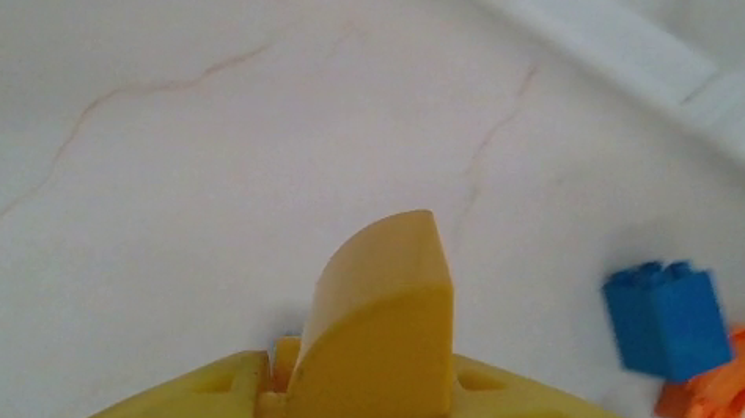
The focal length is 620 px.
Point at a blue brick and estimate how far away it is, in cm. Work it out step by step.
Position in the image: (670, 327)
Opposite edges: (614, 336), (718, 306)
Span in the image = sqrt((718 - 614)**2 + (336 - 306)**2) = 108 px
Actual span ~ 4.3 cm
Distance = focal length * actual span / span in the image = 620 * 4.3 / 108 = 24.7 cm
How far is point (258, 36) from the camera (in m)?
0.251
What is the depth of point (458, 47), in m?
0.274
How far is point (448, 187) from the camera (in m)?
0.263
